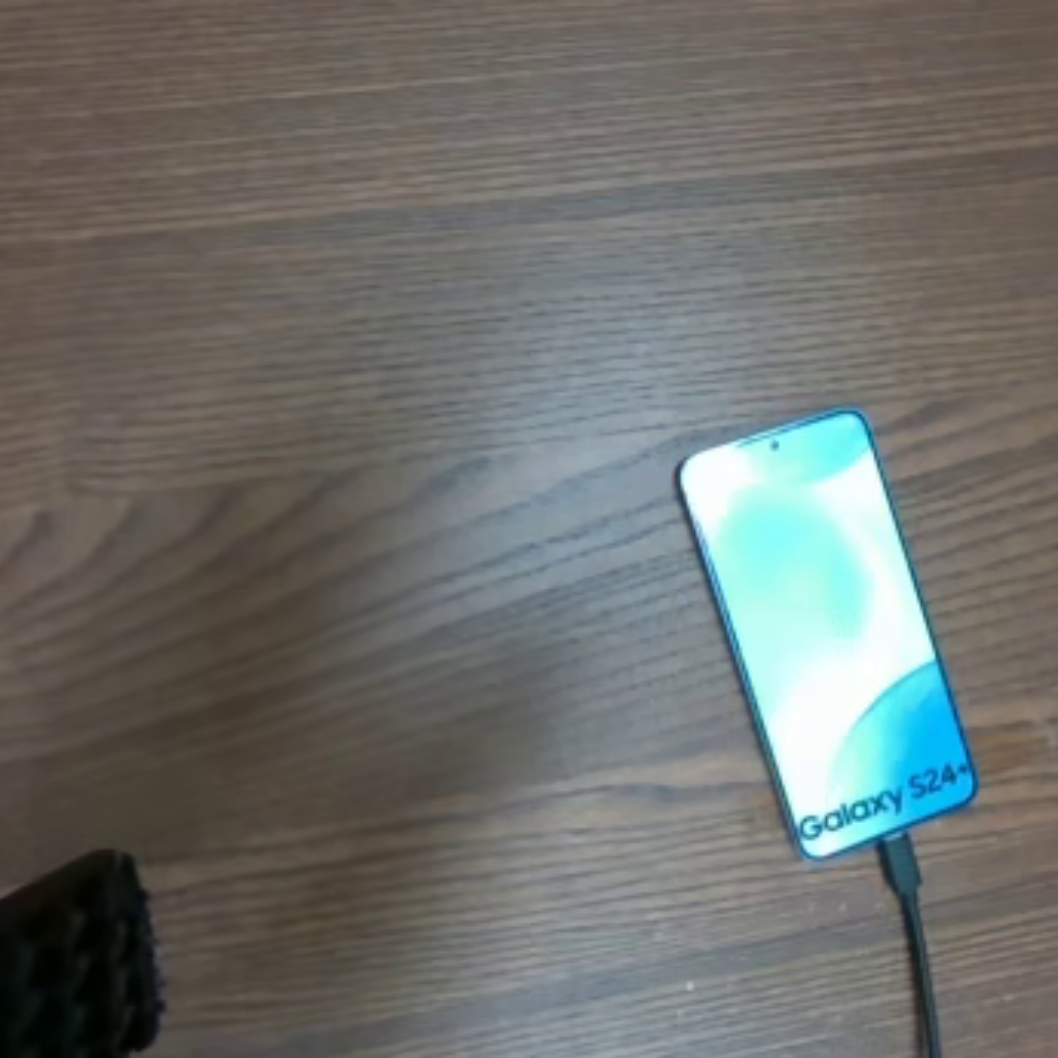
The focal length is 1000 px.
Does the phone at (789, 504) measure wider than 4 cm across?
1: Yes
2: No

1

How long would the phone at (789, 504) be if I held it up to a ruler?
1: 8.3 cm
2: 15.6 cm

2

